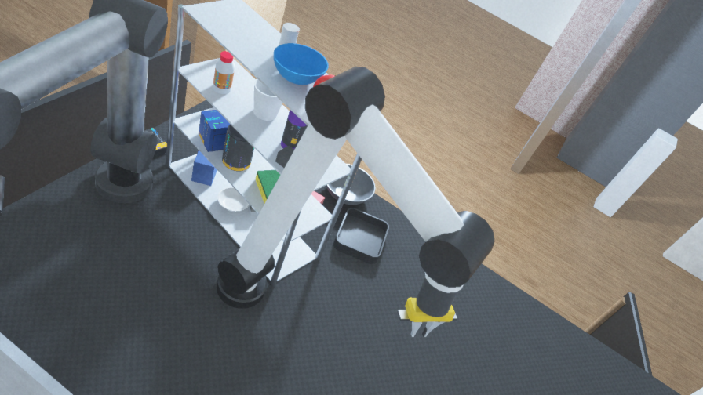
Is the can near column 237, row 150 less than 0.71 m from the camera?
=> No.
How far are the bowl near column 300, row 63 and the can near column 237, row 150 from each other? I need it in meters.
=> 0.29 m.
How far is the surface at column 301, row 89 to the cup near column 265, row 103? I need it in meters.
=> 0.15 m.
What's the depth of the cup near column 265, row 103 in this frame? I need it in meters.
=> 1.25 m.
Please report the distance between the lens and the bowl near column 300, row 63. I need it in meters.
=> 1.18 m.
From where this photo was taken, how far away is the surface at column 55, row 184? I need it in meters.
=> 1.40 m.
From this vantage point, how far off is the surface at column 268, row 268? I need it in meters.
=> 1.29 m.
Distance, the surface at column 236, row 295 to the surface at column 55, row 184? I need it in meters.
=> 0.57 m.
